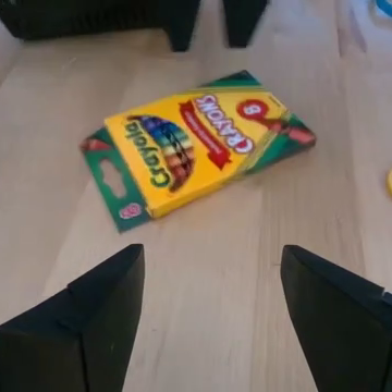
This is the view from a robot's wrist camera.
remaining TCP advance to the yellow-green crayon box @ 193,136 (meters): 0.10
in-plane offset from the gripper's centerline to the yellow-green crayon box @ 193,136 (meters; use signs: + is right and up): [0.00, 0.02]
